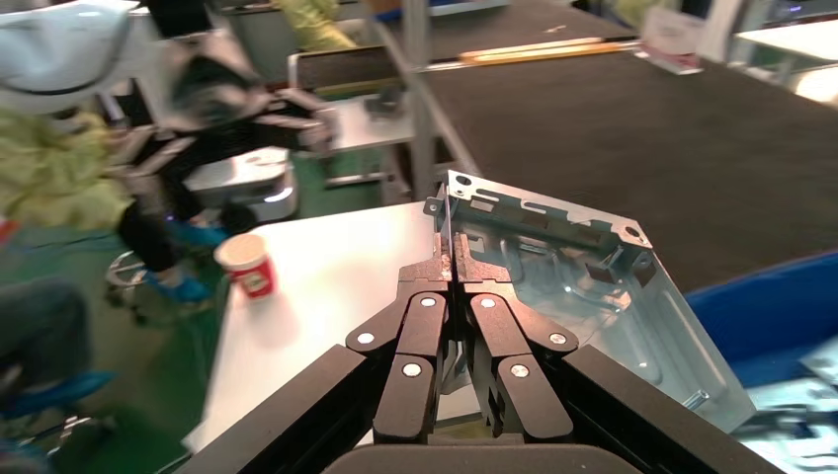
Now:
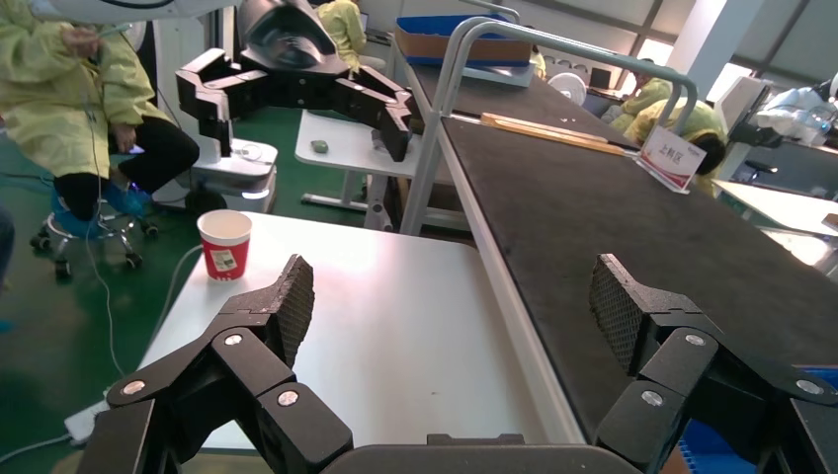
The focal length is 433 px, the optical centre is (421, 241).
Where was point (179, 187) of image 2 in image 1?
[211, 209]
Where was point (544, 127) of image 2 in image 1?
[531, 48]
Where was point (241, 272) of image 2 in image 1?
[274, 285]
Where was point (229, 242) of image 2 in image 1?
[252, 264]
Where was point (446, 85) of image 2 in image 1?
[415, 39]
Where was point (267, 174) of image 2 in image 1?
[282, 173]
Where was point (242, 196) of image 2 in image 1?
[266, 201]
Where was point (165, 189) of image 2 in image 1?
[200, 214]
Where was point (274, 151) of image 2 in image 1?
[283, 148]
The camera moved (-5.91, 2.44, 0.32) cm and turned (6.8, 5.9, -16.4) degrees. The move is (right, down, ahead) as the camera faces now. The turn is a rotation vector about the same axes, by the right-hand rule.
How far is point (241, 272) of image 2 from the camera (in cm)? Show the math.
Same point in image 1: (274, 285)
Lens distortion: small
With the camera's turn undone = (274, 285) rotated by (-6.8, -5.9, 16.4) degrees = (206, 287)
Shift in x = 206 - 241 = -35 px
Pixels from centre = 206 - 421 = -215 px
Depth = (focal length × move right - pixels from centre × move ahead) / shift = (433 × (-5.91) - (-215) × 0.32) / (-35) = (-2559.03 - (-68.8)) / (-35) = -2490.23 / (-35) = 71.1 cm
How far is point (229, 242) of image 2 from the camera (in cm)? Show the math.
Same point in image 1: (252, 264)
Lens distortion: small
With the camera's turn undone = (252, 264) rotated by (-6.8, -5.9, 16.4) degrees = (190, 259)
Shift in x = 190 - 229 = -39 px
Pixels from centre = 190 - 421 = -231 px
Depth = (focal length × move right - pixels from centre × move ahead) / shift = (433 × (-5.91) - (-231) × 0.32) / (-39) = (-2559.03 - (-73.92)) / (-39) = -2485.11 / (-39) = 63.7 cm
